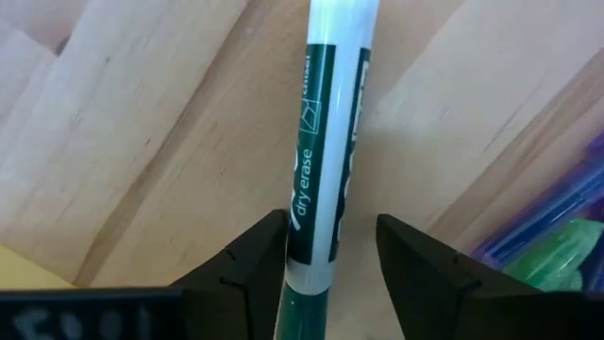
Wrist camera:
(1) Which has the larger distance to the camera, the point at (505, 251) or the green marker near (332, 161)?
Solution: The point at (505, 251).
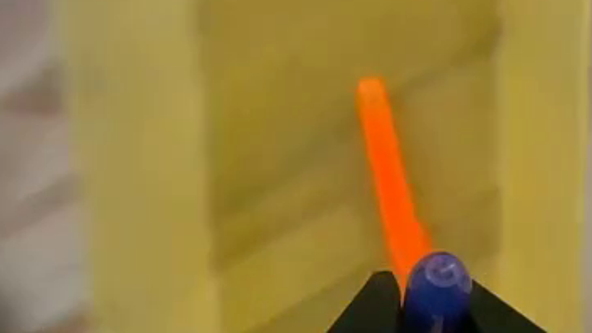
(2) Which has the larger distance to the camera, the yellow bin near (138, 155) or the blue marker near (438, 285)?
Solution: The yellow bin.
